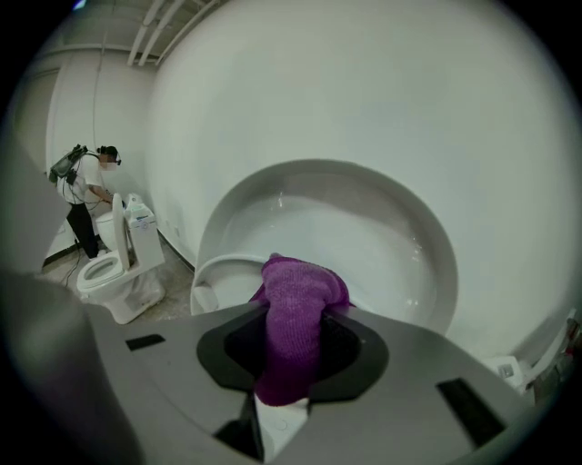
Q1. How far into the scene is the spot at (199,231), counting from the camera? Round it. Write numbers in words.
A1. Eighty-eight centimetres.

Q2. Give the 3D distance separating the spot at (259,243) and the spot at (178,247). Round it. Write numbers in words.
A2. One hundred fifty-seven centimetres.

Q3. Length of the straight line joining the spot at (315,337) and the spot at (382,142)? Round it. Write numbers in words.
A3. Forty-one centimetres.

